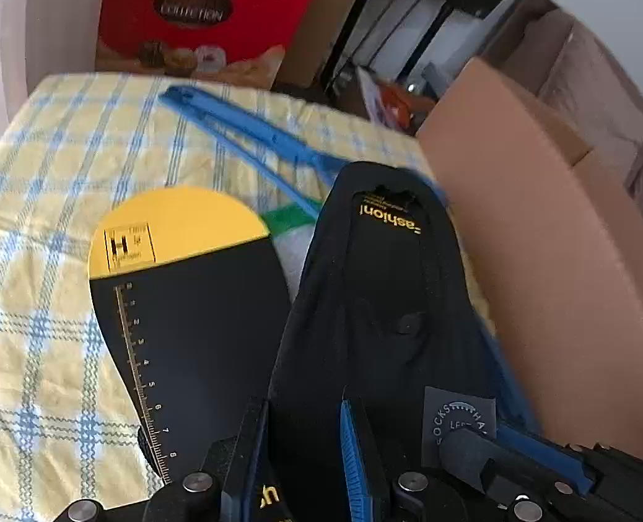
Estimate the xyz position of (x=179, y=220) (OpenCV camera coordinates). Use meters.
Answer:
(-0.073, -0.023, 0.189)

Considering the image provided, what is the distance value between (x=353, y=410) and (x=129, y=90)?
28.6cm

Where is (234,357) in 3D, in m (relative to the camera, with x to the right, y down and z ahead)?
(-0.035, 0.039, 0.149)

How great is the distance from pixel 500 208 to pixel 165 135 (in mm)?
250

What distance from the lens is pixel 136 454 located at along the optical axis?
5.16 inches

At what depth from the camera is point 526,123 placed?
0.812 feet

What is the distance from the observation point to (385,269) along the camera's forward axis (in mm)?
176

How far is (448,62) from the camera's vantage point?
105.3 centimetres

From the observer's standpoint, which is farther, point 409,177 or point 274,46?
point 274,46

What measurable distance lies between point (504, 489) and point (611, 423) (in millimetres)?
125

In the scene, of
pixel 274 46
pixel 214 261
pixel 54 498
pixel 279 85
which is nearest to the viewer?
pixel 54 498

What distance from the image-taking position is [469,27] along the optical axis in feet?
3.113

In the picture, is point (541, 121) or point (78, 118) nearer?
point (78, 118)

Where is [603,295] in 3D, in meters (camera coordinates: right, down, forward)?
(0.169, 0.014, 0.184)

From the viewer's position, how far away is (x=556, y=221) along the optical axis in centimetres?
22.2

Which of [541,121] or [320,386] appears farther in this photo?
[541,121]

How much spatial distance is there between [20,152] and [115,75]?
0.114 meters

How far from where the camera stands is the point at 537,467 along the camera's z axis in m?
0.101

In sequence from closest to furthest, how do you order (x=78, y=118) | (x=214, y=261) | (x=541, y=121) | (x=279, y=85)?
1. (x=214, y=261)
2. (x=78, y=118)
3. (x=541, y=121)
4. (x=279, y=85)

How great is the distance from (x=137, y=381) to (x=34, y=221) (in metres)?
0.118

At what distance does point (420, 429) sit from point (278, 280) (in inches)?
3.61

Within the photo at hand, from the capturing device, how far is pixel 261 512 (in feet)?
0.378

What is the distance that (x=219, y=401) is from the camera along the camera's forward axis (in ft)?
0.447
